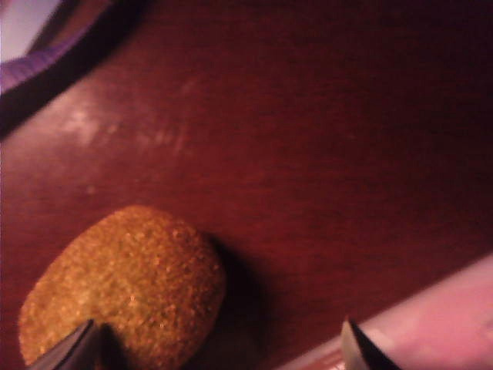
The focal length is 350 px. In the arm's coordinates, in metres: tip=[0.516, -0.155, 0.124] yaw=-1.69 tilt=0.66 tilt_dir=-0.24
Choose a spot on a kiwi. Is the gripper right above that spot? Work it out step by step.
Kiwi: at (126, 286)
Going straight down, the gripper lands at: (218, 307)
Error right in the image: about -0.028 m
Error up in the image: about 0.008 m
Image right, in the arm's axes = (cos(yaw), sin(yaw)) = (cos(-1.69), sin(-1.69)) = (-0.119, -0.993)
Image up, in the arm's axes = (-sin(yaw), cos(yaw)) = (0.993, -0.119)
Move = error right * image right + error up * image up = -0.028 * (-0.119, -0.993) + 0.008 * (0.993, -0.119) = (0.011, 0.027) m
Goal = tip + move = (0.516, -0.155) + (0.011, 0.027) = (0.527, -0.128) m
Length of the move = sqrt(0.011^2 + 0.027^2) = 0.029 m
Lined up (within 0.02 m)? 0.029 >= 0.02, so no
